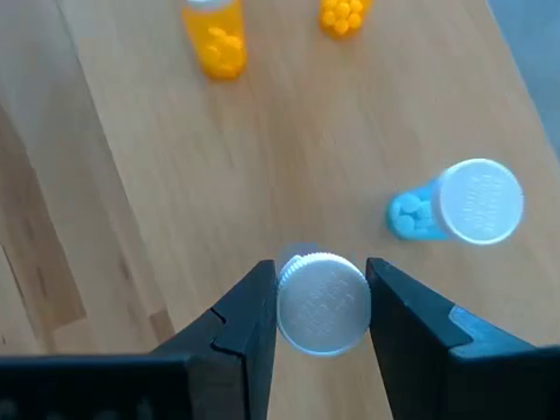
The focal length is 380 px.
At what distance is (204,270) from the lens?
0.168 metres

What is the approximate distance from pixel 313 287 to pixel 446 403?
42mm

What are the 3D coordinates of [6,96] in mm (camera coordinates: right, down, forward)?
(-229, -95, 318)

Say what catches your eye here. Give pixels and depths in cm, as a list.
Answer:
- blue bottle (464, 204): 11.2 cm

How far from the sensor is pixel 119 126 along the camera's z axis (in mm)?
172

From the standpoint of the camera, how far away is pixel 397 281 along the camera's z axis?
88 millimetres

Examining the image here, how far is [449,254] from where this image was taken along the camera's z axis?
0.172 m

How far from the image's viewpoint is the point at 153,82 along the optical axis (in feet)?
0.571

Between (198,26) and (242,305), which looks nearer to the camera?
(242,305)

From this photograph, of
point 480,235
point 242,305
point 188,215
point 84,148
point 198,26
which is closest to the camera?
point 242,305

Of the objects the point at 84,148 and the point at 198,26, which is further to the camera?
the point at 84,148

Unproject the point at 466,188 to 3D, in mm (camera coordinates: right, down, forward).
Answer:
(56, -6, 113)

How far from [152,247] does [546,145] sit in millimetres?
191

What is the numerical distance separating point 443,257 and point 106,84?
0.174 m

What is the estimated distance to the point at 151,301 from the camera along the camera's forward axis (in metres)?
0.308

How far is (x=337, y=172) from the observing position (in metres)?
0.173

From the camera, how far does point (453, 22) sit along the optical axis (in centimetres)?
18.2

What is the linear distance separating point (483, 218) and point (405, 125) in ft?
0.252
